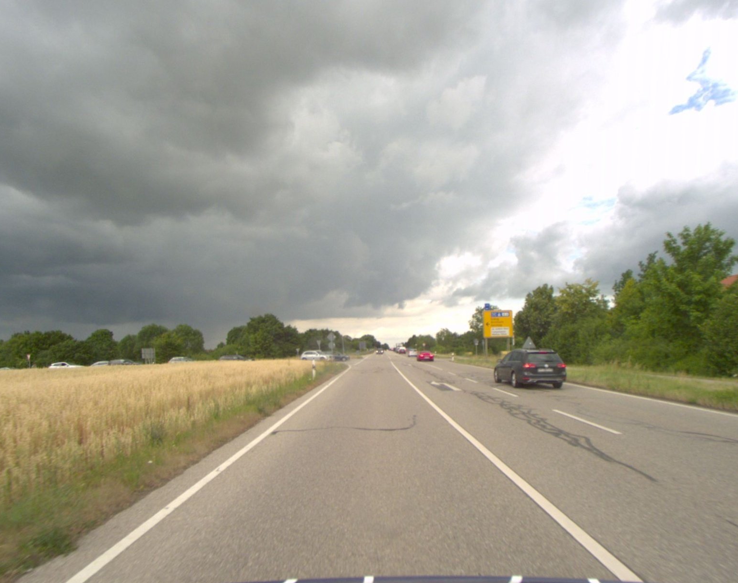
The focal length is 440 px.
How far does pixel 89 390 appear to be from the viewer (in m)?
8.43

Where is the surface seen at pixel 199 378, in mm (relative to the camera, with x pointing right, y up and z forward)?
(-4983, -2605, 12675)

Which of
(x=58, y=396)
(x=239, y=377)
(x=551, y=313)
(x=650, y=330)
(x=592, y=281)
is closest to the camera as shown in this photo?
(x=58, y=396)

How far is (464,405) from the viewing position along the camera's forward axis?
480 inches

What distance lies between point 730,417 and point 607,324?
25285 mm

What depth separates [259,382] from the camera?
628 inches

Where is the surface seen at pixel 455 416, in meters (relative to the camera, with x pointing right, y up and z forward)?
(2.11, -3.05, 10.27)

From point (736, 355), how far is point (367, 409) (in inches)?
701

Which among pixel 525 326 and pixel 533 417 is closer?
pixel 533 417

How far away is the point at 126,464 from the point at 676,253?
2982 centimetres

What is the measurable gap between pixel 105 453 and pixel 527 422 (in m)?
8.15

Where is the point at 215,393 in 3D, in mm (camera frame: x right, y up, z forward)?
(-4163, -2792, 11597)

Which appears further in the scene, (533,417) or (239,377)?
(239,377)

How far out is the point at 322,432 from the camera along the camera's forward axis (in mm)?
8420

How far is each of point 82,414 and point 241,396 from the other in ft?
17.8

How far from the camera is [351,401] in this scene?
1383 centimetres

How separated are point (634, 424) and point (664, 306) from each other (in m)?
19.9

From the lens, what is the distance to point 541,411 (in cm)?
1095

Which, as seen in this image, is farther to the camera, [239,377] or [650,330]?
[650,330]

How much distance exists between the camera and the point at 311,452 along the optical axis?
6849mm

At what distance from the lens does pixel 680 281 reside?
25056 mm

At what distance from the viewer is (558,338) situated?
3817 cm

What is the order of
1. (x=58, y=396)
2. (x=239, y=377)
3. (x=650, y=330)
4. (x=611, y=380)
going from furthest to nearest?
(x=650, y=330)
(x=611, y=380)
(x=239, y=377)
(x=58, y=396)
